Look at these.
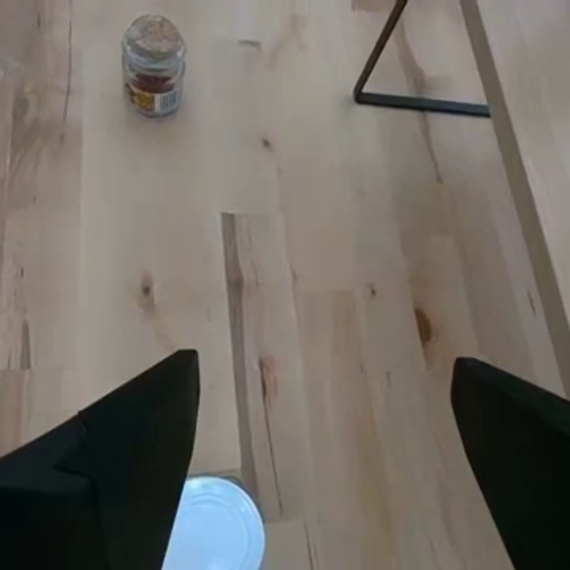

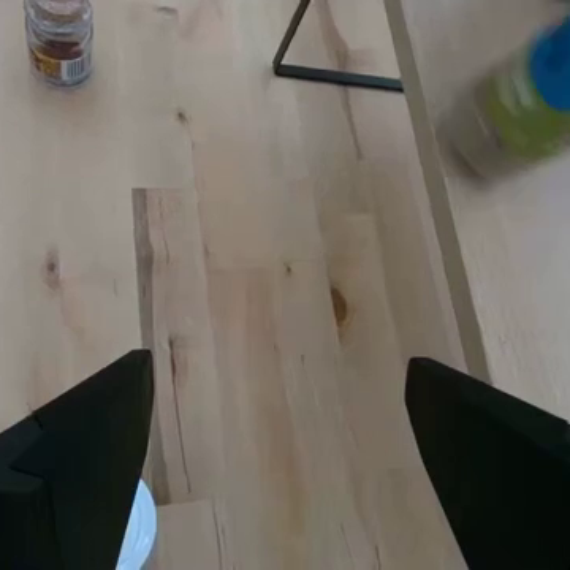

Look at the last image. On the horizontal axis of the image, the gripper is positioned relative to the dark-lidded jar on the right.
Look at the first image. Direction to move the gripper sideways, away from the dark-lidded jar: right.
